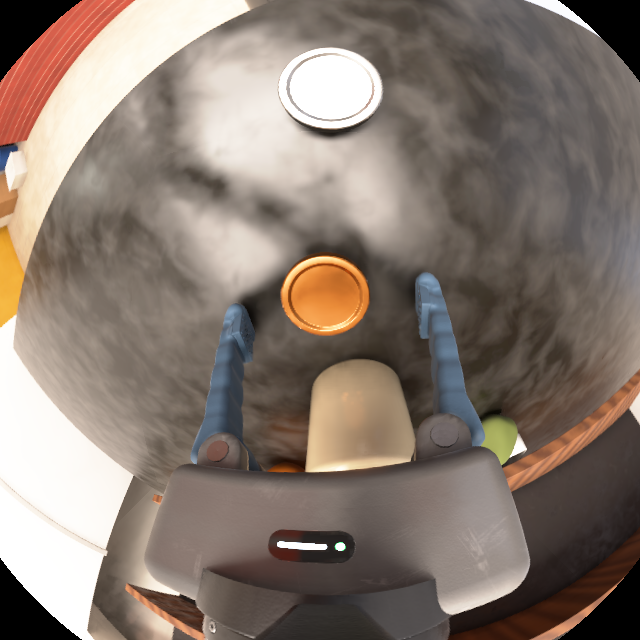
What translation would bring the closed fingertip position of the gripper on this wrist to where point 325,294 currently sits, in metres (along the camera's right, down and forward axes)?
(-0.004, -0.006, -0.016)

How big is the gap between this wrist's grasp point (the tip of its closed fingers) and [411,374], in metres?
0.109

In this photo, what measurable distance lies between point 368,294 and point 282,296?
2.27 inches

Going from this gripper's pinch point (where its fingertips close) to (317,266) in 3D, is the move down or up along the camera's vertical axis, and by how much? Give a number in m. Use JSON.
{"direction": "up", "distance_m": 0.023}

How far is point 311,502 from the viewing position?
0.147ft

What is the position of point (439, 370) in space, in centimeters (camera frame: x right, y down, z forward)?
(4.9, 2.1, 8.9)

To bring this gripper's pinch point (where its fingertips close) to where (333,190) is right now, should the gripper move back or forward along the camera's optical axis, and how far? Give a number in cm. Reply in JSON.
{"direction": "back", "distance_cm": 3.9}

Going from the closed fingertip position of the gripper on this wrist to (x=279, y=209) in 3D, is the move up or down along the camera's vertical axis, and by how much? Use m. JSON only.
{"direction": "up", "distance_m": 0.062}

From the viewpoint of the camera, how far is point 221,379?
0.362ft

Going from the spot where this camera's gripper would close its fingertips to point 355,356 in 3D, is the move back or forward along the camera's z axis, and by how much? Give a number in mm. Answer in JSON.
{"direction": "forward", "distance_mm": 29}

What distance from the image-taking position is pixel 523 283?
0.160 meters

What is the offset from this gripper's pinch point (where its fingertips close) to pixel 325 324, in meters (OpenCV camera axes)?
(-0.004, 0.014, -0.004)

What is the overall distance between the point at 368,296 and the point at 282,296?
0.058m

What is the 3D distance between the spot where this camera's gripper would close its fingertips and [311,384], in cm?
8.9

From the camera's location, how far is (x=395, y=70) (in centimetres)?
8.8

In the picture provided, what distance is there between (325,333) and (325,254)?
0.058m

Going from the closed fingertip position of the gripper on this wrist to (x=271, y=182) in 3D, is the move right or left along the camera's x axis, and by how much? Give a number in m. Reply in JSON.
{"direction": "left", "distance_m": 0.039}

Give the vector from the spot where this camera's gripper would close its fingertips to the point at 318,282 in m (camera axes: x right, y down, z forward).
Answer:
(-0.009, -0.014, -0.020)

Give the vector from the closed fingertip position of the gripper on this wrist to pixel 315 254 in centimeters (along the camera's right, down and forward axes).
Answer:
(-1.1, -3.1, -2.7)

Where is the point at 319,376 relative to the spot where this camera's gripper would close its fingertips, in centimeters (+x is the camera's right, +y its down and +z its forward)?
(-0.8, 6.1, 3.3)
